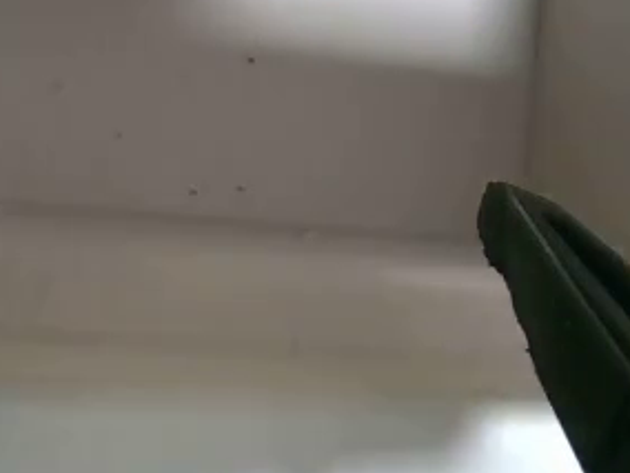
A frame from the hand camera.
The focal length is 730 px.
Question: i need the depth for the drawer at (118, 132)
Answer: 285 mm

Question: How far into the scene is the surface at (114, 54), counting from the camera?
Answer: 280 mm

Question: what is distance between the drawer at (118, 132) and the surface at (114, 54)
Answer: 31 mm

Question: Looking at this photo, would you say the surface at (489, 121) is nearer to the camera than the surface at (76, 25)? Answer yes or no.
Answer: No

